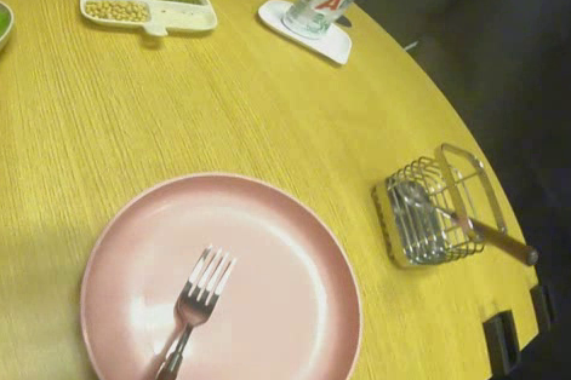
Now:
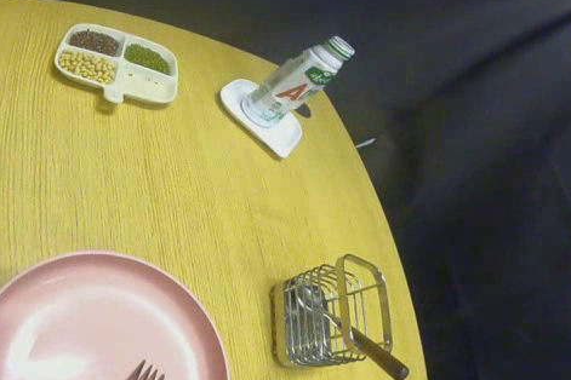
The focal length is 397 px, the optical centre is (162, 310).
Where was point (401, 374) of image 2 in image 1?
[529, 259]
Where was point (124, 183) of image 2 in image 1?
[195, 108]
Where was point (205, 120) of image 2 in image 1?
[254, 39]
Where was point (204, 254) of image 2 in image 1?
[297, 166]
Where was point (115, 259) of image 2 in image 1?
[212, 180]
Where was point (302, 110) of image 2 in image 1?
[343, 21]
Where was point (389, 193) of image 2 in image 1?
[450, 89]
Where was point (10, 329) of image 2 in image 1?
[121, 271]
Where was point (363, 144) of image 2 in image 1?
[410, 46]
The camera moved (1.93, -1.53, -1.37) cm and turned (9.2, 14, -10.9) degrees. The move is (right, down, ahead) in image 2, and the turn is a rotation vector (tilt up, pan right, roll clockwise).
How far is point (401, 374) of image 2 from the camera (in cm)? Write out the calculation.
In image 1: (529, 259)
Lens distortion: too large to triangulate
Estimated depth ≈ 24.9 cm
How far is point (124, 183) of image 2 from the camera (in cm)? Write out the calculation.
In image 1: (195, 108)
Lens distortion: too large to triangulate
Estimated depth ≈ 35.9 cm
